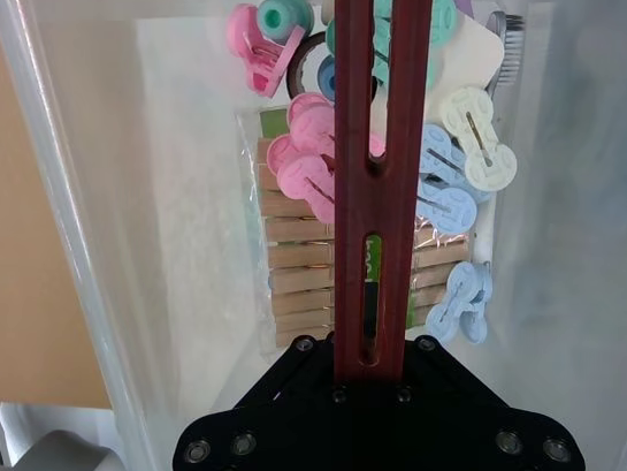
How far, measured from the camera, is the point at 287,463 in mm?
105

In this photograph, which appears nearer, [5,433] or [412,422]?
[412,422]

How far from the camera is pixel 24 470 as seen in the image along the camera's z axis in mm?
513

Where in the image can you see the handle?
[384, 139]

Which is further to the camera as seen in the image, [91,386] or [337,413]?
[91,386]

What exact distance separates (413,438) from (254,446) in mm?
39

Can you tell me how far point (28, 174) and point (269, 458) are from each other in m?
0.419

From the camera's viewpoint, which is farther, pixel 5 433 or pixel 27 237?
pixel 5 433

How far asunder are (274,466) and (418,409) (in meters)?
0.040

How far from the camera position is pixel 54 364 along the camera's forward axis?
486 millimetres

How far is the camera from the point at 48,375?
0.492 m

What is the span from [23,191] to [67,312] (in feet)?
0.412

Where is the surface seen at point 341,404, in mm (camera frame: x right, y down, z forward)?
(7, 45, 120)

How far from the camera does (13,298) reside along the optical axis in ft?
1.515

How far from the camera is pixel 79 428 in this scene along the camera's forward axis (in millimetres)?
576

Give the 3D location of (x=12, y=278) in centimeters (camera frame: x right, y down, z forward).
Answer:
(-29.9, 4.2, 45.4)

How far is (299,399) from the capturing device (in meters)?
0.123

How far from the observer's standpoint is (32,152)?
41.6 cm
